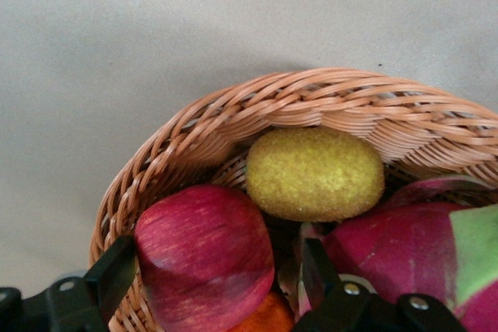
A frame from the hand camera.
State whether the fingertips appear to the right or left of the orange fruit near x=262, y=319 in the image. left
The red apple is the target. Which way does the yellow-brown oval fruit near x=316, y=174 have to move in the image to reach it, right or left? left
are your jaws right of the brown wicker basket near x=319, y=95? no
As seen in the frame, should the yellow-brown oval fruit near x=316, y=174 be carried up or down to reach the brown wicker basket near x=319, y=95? up
